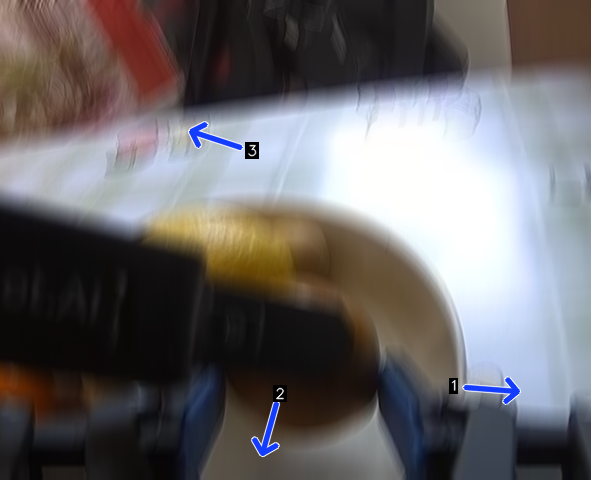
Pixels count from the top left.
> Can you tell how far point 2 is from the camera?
~17.6 centimetres
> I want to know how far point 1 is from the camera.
~17.4 centimetres
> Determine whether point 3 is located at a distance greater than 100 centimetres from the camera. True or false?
false
